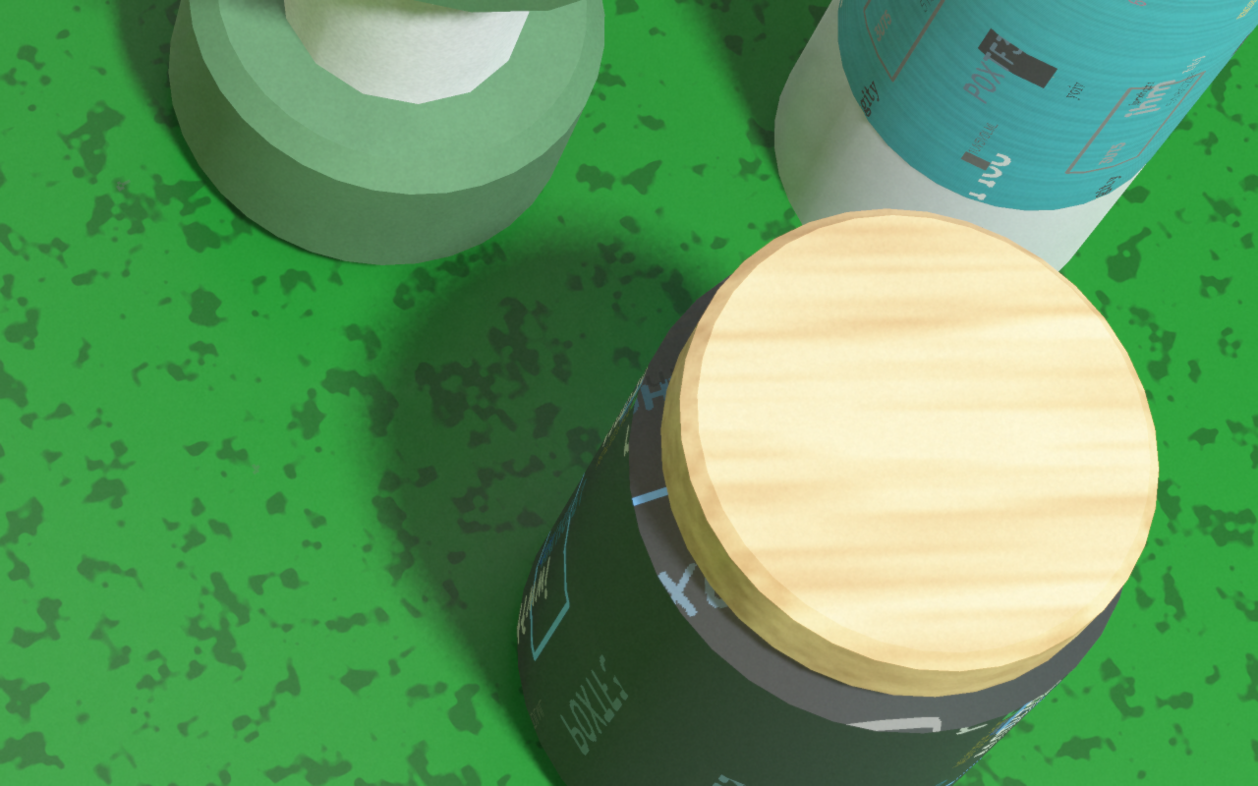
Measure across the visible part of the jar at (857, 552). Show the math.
Real size ≈ 7.4 cm
Edge pixels: (620, 413), (1066, 676)
Apparent size = √((1066 - 620)² + (676 - 413)²) = 518 px
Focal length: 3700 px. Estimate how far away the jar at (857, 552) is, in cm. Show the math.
Depth = focal length × real size / apparent size = 3700 × 7.4 / 518 = 52.9 cm
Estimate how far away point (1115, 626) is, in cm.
63.1
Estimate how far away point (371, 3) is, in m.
0.574
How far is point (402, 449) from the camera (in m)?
0.613
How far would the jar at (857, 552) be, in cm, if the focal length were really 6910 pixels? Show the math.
Depth = focal length × real size / apparent size = 6910 × 7.4 / 518 = 98.7 cm
